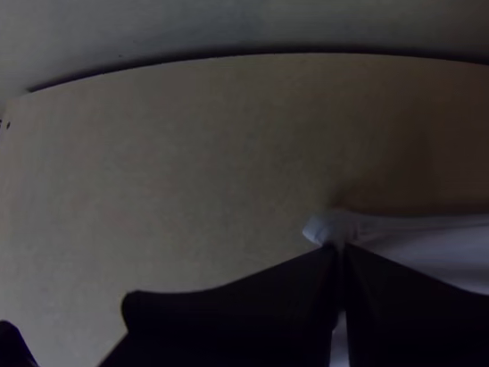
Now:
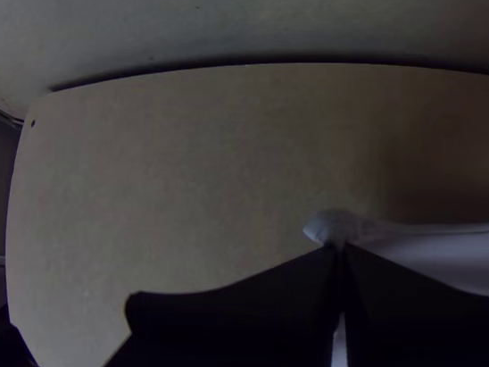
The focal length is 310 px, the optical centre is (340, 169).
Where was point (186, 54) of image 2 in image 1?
[154, 50]
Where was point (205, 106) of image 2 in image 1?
[167, 104]
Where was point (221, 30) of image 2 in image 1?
[187, 21]
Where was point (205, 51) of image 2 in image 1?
[173, 45]
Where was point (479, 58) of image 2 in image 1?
[476, 47]
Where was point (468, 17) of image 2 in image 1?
out of view
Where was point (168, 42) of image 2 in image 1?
[134, 37]
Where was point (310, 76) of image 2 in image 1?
[281, 68]
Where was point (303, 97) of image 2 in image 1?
[272, 92]
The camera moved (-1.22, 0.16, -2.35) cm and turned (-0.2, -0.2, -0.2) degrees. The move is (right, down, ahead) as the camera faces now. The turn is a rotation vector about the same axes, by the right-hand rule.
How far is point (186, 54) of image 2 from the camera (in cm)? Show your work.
Same point in image 1: (154, 50)
Lens distortion: too large to triangulate
Estimated depth ≈ 18.9 cm
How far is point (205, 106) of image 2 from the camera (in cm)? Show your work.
Same point in image 1: (167, 104)
Lens distortion: too large to triangulate
Estimated depth ≈ 16.8 cm
